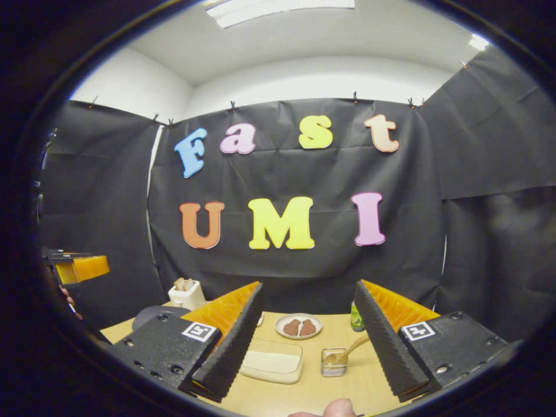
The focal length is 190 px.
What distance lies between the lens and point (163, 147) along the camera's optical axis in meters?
1.15

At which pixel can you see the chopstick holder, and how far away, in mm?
[186, 293], 727 mm

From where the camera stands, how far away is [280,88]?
1.39 metres

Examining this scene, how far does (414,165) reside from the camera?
0.87 m

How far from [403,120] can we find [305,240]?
1.13 metres

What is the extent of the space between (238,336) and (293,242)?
93.5cm

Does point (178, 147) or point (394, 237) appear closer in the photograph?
point (394, 237)

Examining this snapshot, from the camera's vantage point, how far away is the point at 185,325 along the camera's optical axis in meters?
0.07

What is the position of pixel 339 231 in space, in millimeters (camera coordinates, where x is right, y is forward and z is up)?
(320, 941, -137)

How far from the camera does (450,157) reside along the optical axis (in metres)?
0.68

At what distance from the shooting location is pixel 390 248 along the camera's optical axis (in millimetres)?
855

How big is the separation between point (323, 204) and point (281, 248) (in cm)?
35.6

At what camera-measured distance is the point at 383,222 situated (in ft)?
2.89

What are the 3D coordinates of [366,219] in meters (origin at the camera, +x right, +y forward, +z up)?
(0.465, 0.910, -0.064)

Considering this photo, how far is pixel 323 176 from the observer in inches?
39.80

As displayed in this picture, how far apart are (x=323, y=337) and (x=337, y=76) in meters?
2.25

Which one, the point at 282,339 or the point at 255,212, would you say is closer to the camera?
the point at 282,339

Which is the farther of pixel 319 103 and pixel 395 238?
pixel 319 103
